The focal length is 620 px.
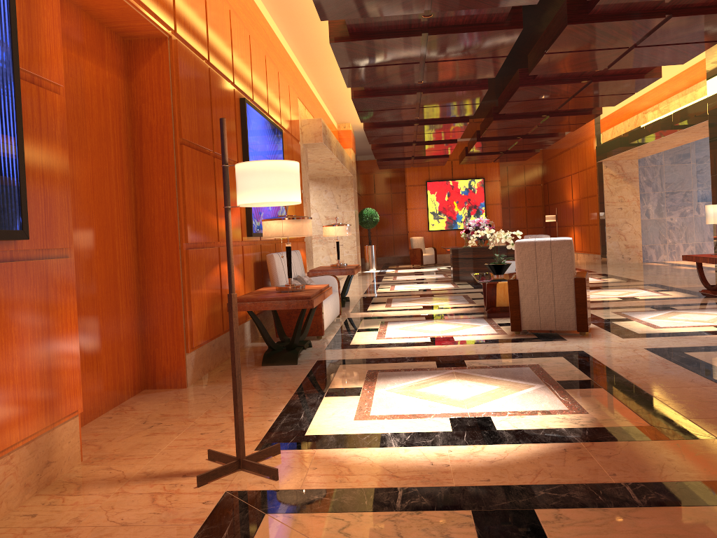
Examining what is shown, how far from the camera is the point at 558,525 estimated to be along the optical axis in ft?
7.31

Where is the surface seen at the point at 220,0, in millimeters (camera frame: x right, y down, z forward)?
(-1322, -2341, 5961)

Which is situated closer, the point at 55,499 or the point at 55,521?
the point at 55,521

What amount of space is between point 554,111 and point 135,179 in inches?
384

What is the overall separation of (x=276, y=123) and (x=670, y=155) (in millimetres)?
12316

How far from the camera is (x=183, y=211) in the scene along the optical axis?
15.5 ft

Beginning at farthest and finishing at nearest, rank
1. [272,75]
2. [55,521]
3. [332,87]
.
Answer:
[332,87]
[272,75]
[55,521]

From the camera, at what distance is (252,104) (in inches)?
267

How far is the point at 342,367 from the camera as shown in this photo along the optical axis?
513cm

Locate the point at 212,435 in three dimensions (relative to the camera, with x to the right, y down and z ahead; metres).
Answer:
(-0.82, 1.07, 3.48)

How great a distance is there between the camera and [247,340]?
21.3 ft

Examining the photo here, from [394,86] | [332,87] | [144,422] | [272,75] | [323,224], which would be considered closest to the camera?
[144,422]

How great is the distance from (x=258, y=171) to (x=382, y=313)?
596cm

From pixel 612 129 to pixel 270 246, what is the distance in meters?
11.2

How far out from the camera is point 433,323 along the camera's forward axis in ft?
24.0

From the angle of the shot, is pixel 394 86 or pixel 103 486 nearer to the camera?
pixel 103 486

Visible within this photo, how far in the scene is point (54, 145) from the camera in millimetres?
2974

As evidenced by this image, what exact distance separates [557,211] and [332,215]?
731 cm

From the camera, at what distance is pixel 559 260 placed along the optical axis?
5.96m

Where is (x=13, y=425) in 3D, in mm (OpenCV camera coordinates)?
(-1424, 749, 2562)

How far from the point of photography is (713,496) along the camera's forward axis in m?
2.39

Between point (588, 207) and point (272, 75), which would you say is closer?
point (272, 75)

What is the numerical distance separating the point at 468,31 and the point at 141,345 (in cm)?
480
